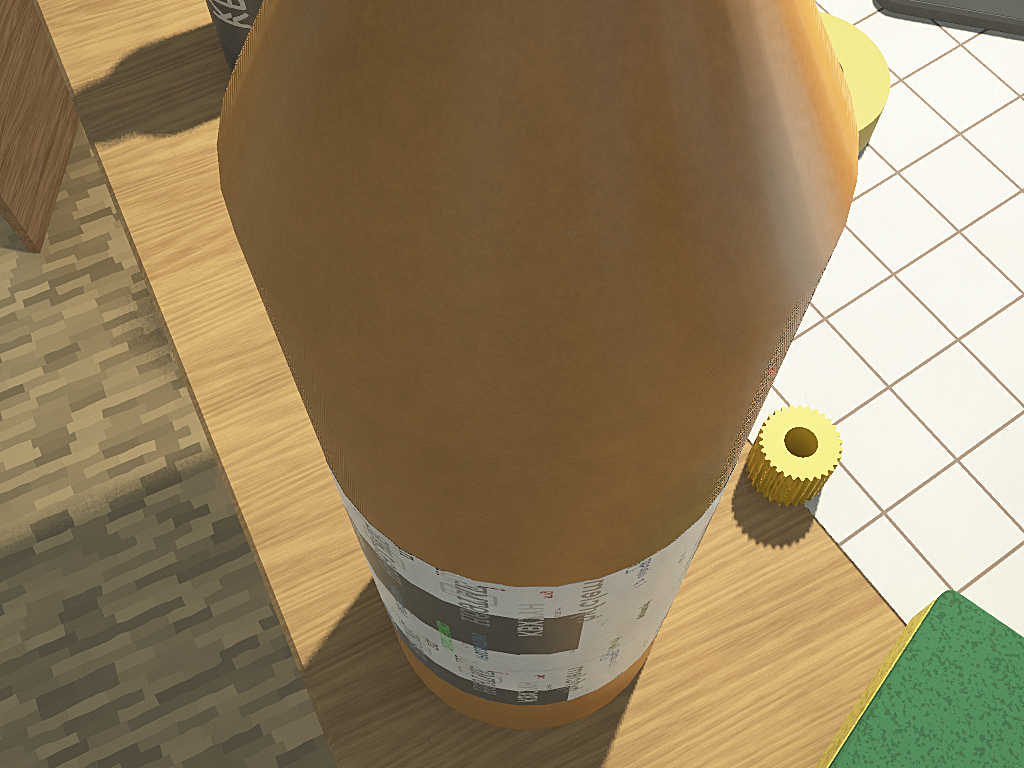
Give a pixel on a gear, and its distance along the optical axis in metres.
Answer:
(801,441), 0.368 metres

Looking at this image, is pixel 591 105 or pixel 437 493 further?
pixel 437 493

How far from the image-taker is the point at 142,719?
3.456 feet

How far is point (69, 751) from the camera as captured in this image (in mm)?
1040

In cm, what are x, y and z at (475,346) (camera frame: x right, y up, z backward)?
(-0.4, 0.4, -12.9)

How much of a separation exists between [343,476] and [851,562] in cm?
22.4

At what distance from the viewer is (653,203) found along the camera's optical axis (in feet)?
0.392

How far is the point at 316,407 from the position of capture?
17.1cm

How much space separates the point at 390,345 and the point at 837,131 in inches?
2.46

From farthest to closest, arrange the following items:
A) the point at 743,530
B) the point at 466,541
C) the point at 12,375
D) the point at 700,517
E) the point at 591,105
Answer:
the point at 12,375 → the point at 743,530 → the point at 700,517 → the point at 466,541 → the point at 591,105

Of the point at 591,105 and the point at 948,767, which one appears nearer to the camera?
the point at 591,105

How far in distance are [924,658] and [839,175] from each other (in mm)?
219

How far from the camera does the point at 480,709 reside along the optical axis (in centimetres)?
32.3

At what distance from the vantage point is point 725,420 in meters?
0.160

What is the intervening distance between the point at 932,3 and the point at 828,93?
375 mm

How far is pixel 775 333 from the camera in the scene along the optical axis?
14.2cm

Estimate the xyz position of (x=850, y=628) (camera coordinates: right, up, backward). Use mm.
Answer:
(109, -78, -354)

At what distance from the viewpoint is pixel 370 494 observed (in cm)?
18.8
